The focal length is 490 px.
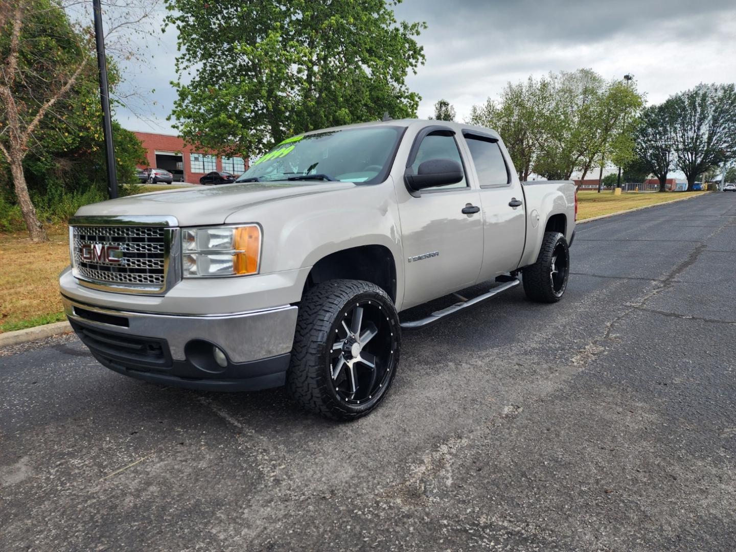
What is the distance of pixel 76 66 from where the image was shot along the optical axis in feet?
39.1

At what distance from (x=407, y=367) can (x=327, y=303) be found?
1309 mm

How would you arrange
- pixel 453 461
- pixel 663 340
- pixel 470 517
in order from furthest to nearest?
pixel 663 340 > pixel 453 461 > pixel 470 517

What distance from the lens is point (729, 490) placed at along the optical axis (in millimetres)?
2172

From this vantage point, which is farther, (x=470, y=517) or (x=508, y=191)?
(x=508, y=191)

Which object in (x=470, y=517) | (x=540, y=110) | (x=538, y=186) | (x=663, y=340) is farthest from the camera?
(x=540, y=110)

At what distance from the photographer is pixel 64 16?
38.9 feet

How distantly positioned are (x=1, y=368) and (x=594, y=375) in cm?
460

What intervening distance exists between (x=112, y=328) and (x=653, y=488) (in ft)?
9.13

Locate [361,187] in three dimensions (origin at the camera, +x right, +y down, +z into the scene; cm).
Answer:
(-4, -56, 308)

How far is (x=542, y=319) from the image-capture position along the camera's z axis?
4.96 meters

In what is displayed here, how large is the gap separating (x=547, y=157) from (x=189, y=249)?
4365cm

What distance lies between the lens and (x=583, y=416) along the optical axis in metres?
2.88

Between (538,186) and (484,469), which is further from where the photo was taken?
(538,186)

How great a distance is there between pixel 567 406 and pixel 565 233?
330 cm

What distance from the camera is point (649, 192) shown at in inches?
2731

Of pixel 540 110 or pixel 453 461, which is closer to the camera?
pixel 453 461

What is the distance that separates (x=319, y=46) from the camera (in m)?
19.5

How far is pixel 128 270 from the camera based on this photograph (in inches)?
102

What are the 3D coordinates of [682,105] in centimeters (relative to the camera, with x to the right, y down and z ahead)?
(4794, -2602, 7412)

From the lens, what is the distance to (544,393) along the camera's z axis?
3209mm

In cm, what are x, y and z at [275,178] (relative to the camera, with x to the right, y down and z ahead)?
(-72, -76, 378)

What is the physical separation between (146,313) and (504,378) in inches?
93.9
